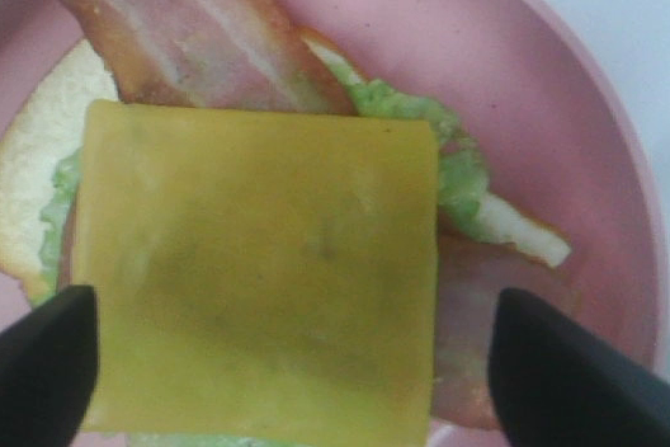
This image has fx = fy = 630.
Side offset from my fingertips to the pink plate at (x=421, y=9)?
The lateral shift required before the jaws line up with the pink plate is 36 mm to the right.

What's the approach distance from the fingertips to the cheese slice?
The axial distance from the jaws to the cheese slice is 29 mm.

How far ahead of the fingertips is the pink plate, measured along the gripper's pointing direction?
Counting only the direction the gripper points, the pink plate is ahead of the jaw tips by 77 mm.

